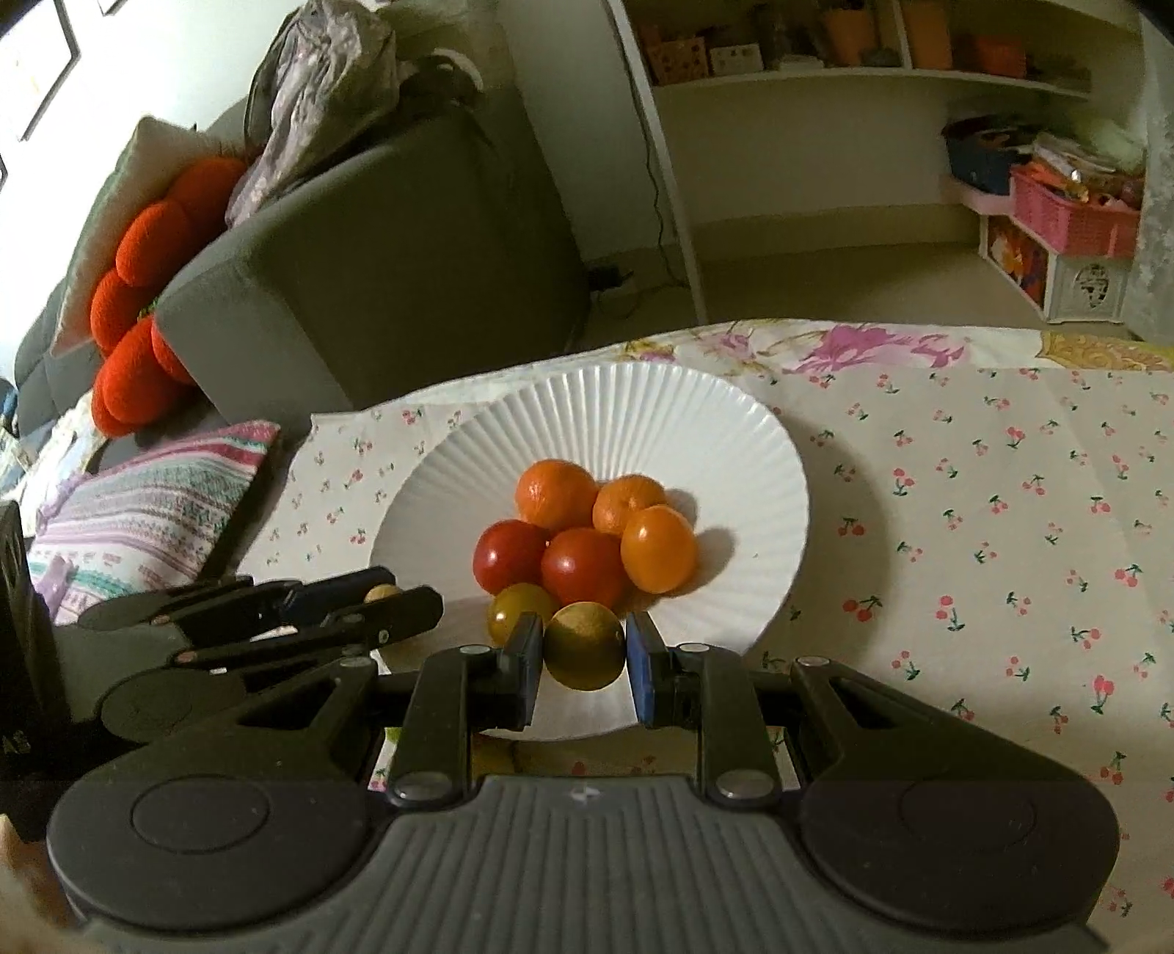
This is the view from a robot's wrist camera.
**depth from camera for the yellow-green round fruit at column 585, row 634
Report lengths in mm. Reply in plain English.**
The yellow-green round fruit at column 585, row 634 sits 131 mm from the camera.

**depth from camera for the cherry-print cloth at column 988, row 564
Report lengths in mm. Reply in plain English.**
The cherry-print cloth at column 988, row 564 sits 205 mm from the camera.

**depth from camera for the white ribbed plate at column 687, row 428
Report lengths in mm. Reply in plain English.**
The white ribbed plate at column 687, row 428 sits 278 mm from the camera.

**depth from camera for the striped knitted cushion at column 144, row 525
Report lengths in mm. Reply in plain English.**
The striped knitted cushion at column 144, row 525 sits 354 mm from the camera.

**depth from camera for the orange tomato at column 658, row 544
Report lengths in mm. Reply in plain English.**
The orange tomato at column 658, row 544 sits 216 mm from the camera.

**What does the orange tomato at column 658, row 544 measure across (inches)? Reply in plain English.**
The physical width of the orange tomato at column 658, row 544 comes out to 1.2 in.

